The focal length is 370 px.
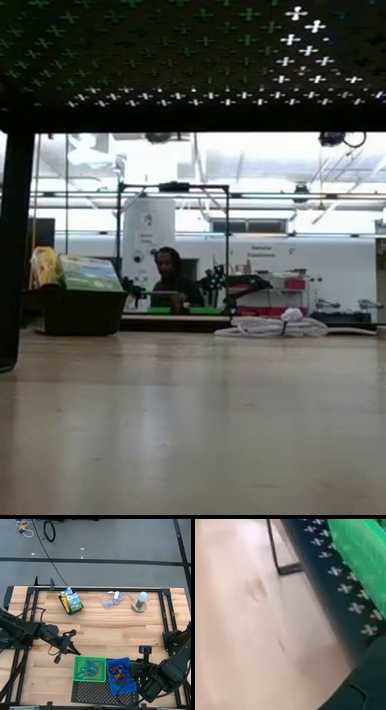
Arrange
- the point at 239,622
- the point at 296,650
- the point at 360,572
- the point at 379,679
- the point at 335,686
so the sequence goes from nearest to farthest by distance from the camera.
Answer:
the point at 379,679 < the point at 360,572 < the point at 335,686 < the point at 296,650 < the point at 239,622

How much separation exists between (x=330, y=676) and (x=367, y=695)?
0.253m

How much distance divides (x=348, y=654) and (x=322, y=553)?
74mm

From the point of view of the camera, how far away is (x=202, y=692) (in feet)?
1.084

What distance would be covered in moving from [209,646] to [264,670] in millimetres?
63

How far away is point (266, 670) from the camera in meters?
0.335

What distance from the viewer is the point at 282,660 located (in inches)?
13.39

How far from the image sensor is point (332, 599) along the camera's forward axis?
18.8 centimetres

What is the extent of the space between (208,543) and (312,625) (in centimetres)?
21.0

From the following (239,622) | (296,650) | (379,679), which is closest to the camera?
(379,679)

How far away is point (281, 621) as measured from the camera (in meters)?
0.377

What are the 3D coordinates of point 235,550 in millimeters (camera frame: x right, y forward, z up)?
(-66, 479, 80)

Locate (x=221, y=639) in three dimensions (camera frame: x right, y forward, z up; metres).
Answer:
(-0.063, 0.371, -0.023)

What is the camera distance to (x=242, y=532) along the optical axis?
0.510 meters

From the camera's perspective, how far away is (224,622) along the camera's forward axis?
38.8cm

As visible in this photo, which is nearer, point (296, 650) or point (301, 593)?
point (296, 650)

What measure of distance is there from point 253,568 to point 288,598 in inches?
2.79

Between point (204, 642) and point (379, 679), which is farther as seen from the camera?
point (204, 642)

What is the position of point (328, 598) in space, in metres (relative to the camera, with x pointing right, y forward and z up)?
(0.020, 0.190, 0.008)

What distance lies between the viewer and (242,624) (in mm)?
381

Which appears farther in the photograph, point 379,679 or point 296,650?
point 296,650

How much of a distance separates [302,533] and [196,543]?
0.297 m

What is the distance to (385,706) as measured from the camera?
6.5 cm
